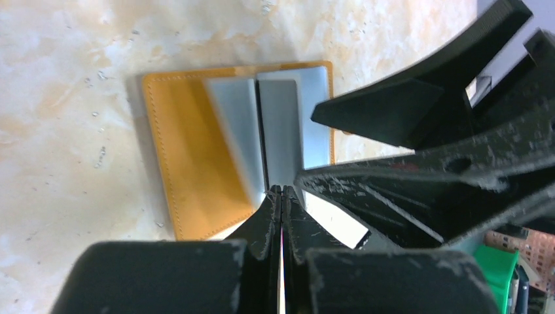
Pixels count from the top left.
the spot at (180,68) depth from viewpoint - 16 cm
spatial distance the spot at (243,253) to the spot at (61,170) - 14 cm
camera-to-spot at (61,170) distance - 13 cm
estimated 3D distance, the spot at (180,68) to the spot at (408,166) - 13 cm
